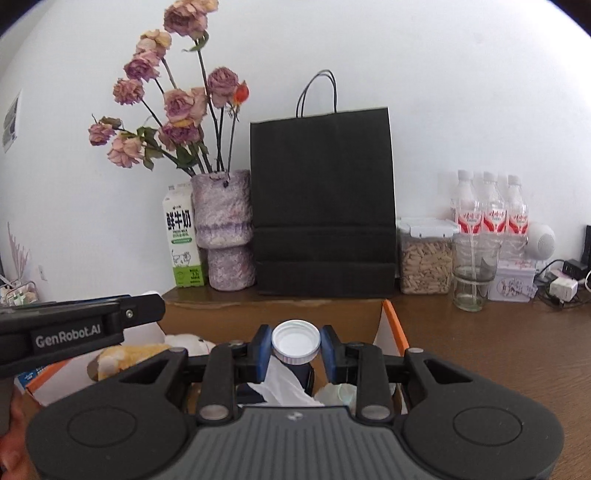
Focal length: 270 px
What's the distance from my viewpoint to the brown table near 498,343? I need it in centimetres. Somewhere near 28.2 cm.
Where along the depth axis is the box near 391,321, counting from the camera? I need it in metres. Its depth is about 0.256 m.
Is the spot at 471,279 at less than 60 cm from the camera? Yep
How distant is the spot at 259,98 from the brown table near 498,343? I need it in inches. roughly 25.1 in
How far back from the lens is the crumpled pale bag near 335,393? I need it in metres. Around 0.187 m.
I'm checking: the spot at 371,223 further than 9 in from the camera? Yep
